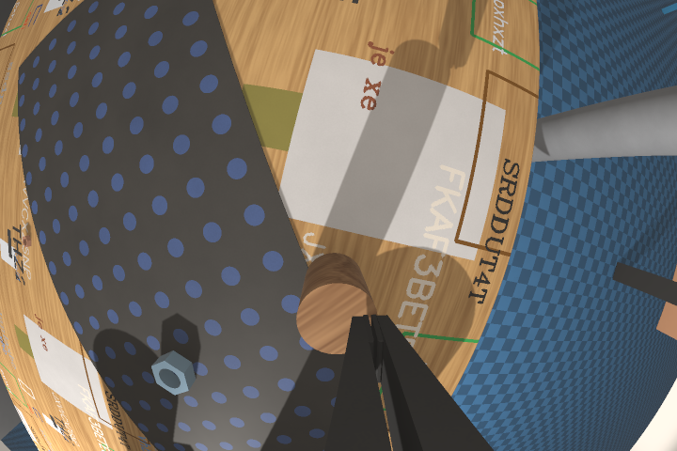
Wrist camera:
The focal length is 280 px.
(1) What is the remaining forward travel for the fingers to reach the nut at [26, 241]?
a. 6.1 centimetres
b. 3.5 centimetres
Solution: b
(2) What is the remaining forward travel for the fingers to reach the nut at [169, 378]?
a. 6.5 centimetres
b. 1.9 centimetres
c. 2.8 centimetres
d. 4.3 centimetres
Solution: d
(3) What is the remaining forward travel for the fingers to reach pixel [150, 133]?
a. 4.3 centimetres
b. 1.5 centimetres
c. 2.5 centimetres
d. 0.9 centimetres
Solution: a
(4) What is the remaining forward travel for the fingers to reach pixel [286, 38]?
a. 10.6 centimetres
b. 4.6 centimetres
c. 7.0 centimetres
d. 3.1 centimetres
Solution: b
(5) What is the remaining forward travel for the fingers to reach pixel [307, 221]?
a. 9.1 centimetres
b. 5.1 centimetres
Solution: b
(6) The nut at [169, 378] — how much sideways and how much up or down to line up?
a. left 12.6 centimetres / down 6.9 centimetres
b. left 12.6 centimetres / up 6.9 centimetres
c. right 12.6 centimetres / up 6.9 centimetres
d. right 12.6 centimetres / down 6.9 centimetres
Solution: a
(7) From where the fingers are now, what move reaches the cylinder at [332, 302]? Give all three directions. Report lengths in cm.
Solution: left 1.4 centimetres / up 1.2 centimetres / forward 0.4 centimetres
